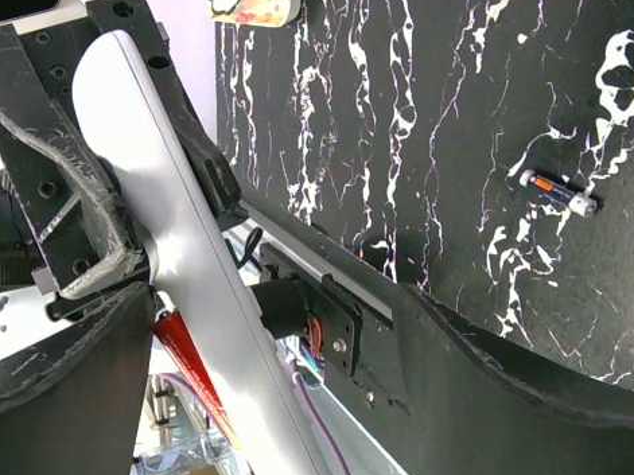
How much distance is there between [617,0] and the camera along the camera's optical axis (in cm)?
25.7

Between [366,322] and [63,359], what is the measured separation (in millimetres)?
412

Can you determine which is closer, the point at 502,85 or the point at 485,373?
the point at 485,373

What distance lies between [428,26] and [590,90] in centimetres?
12.7

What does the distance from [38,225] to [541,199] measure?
0.264m

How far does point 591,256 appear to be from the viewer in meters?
0.292

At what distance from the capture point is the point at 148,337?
13.2 centimetres

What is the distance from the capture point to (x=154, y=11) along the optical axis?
0.653m

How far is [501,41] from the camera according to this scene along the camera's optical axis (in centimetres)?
31.5

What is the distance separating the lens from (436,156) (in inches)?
14.83

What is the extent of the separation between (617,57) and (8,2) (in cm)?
27.5

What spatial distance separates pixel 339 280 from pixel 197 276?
15.53 inches

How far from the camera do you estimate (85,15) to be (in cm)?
20.1

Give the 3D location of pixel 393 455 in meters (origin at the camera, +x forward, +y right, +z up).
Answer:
(0.479, 0.068, -0.195)

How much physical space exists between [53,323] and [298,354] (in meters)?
0.341

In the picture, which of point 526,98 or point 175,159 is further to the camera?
point 526,98

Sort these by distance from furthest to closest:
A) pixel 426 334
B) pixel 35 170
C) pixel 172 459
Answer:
pixel 172 459
pixel 35 170
pixel 426 334

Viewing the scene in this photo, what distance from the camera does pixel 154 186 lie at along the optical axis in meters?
0.132

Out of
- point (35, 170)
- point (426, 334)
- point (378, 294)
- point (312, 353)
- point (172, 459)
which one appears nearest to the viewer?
point (426, 334)

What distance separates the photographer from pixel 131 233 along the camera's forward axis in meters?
0.121

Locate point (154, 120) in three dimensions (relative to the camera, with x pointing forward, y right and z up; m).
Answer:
(0.130, -0.041, 0.030)

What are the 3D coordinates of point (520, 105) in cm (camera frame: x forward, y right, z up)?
(31.3, 11.8, 7.7)

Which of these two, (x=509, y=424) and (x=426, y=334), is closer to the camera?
(x=509, y=424)
